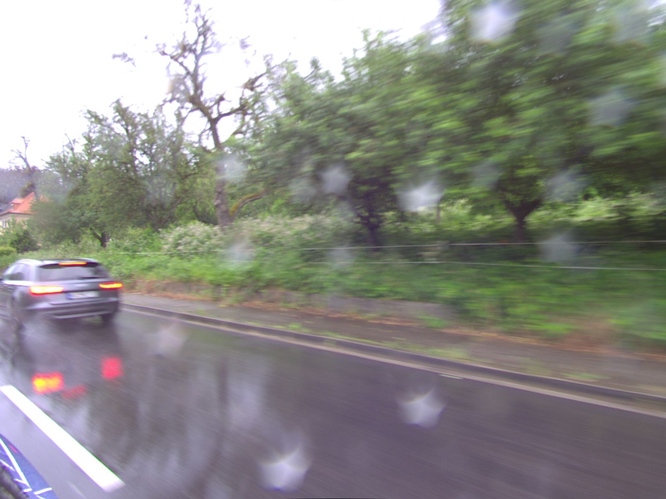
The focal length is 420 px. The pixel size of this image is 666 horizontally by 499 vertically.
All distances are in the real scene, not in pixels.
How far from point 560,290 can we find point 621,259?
159 cm

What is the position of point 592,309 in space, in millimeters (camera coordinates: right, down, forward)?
(3688, 833, 5855)

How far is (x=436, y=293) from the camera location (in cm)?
769

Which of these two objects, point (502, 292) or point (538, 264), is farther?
point (538, 264)

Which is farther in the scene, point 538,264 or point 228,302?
point 228,302

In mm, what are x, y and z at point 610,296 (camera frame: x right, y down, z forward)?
(4134, 683, 6140)

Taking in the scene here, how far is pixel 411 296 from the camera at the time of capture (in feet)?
26.0

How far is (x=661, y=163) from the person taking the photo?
9.21 m

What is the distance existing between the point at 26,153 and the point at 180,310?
28439 mm

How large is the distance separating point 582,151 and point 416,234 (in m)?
4.87

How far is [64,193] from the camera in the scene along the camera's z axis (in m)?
27.5

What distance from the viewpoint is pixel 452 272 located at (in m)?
7.98

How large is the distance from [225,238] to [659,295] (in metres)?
13.3

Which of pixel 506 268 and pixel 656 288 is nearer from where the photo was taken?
pixel 656 288

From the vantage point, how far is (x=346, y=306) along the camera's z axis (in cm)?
876

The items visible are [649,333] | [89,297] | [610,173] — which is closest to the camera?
[649,333]

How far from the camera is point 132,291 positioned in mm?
8230

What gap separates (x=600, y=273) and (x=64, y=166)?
102 feet

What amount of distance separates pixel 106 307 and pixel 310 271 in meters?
4.31

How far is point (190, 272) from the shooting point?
13447 millimetres

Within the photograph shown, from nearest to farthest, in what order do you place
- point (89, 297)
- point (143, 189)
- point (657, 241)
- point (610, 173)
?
1. point (89, 297)
2. point (657, 241)
3. point (610, 173)
4. point (143, 189)

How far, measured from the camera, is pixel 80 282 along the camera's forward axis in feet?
24.4

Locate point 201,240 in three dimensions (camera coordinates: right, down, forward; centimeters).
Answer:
(-534, -36, 1697)
